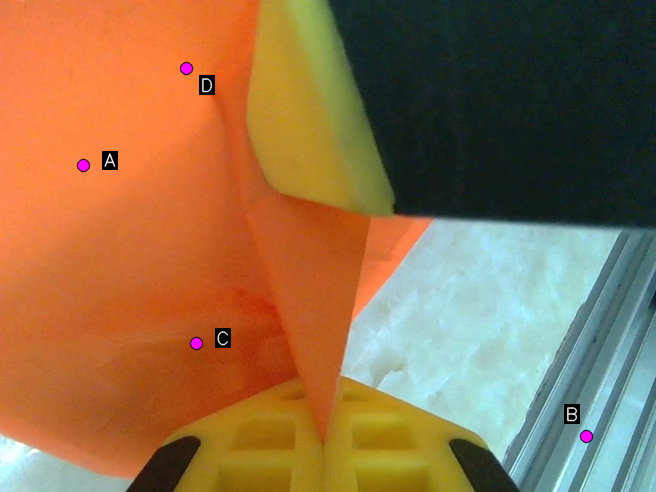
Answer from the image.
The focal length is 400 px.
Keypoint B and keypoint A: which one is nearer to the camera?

Keypoint A.

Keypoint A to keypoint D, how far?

Roughly 47 mm.

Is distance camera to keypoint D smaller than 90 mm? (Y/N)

N.

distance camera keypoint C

Roughly 140 mm.

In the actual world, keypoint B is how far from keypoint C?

Roughly 231 mm.

